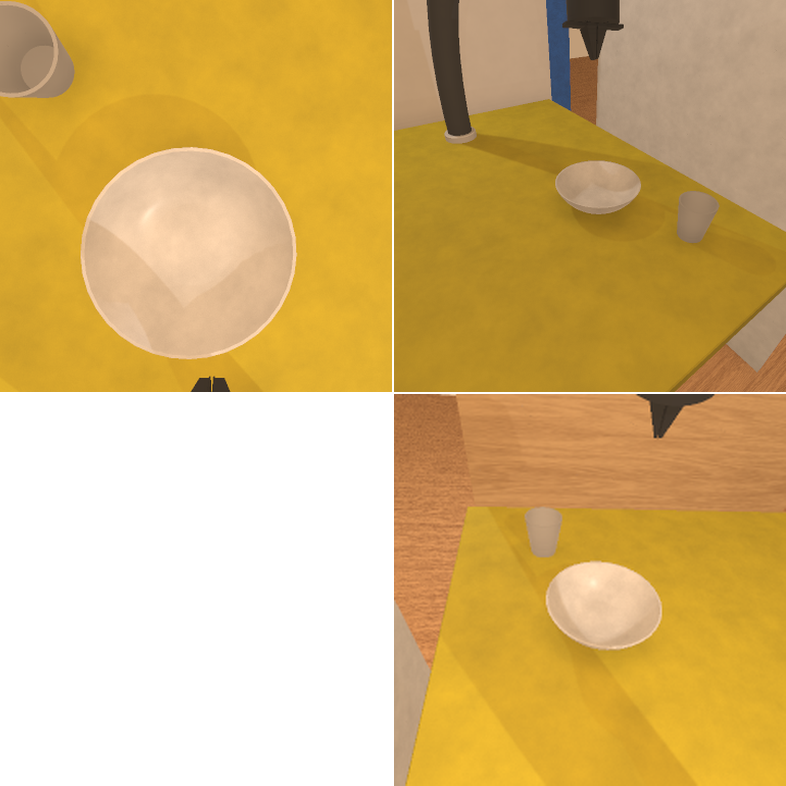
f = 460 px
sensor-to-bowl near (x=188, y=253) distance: 44.3 cm
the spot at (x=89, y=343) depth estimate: 45.6 cm
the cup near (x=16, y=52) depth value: 42.1 cm
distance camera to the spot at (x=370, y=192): 43.8 cm
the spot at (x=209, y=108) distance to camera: 43.6 cm
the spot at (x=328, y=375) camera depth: 45.3 cm
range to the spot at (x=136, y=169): 39.6 cm
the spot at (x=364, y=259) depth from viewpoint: 44.3 cm
